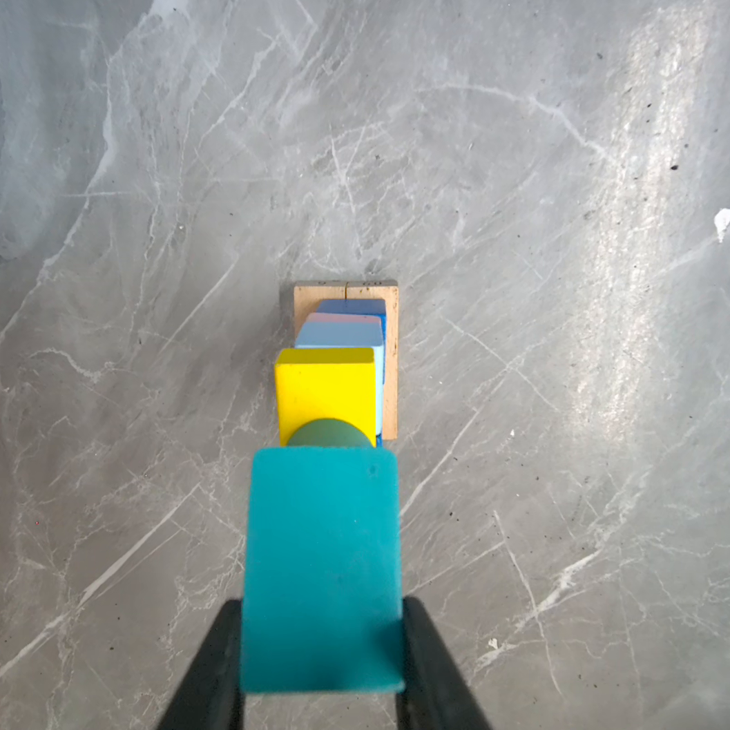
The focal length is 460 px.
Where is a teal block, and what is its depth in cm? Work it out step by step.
Pixel: (322, 591)
Edges: (245, 570), (400, 568)
Size in pixels = sqrt((400 - 245)**2 + (570 - 568)**2) = 155 px
True size ~ 2.9 cm
Depth = focal length * true size / size in pixels = 460 * 2.9 / 155 = 8.6 cm
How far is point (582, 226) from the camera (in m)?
0.213
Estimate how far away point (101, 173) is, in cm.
23.0
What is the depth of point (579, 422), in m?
0.242
